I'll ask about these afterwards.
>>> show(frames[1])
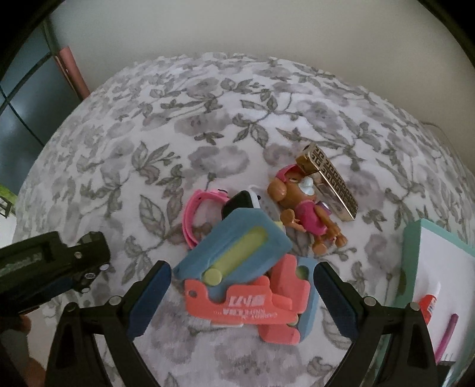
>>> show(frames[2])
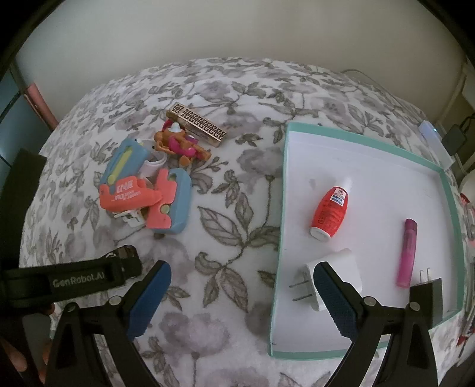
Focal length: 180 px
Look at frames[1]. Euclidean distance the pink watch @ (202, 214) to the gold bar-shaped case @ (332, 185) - 0.12 metres.
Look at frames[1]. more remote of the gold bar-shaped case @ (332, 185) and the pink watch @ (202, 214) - The pink watch.
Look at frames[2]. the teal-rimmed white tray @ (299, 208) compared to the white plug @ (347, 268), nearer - The white plug.
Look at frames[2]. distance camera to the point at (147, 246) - 0.17 metres.
